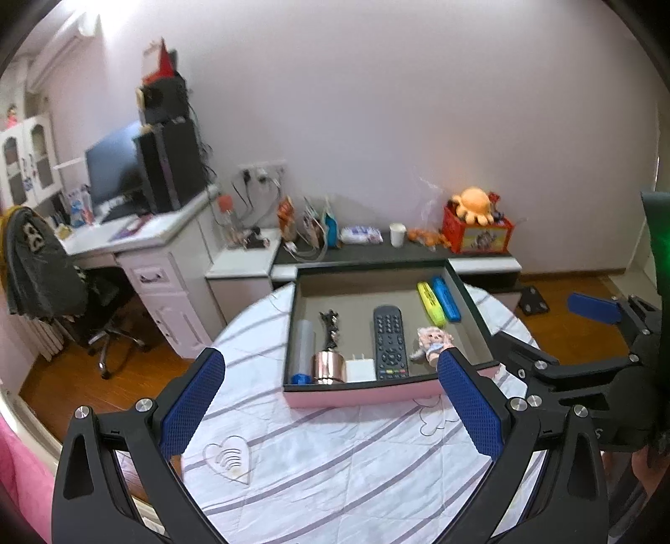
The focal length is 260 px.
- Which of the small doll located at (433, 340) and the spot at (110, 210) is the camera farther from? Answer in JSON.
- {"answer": "spot at (110, 210)"}
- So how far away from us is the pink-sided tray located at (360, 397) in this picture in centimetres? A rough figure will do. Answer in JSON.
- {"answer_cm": 28}
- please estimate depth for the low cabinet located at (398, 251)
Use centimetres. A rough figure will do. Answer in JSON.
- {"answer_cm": 114}
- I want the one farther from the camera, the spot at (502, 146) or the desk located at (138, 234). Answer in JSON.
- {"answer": "spot at (502, 146)"}
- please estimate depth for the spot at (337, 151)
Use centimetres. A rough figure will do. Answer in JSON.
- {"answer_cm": 107}
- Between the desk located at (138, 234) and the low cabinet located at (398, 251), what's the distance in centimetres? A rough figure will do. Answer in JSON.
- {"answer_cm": 110}
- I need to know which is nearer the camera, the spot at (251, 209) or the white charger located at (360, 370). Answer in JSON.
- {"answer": "white charger located at (360, 370)"}
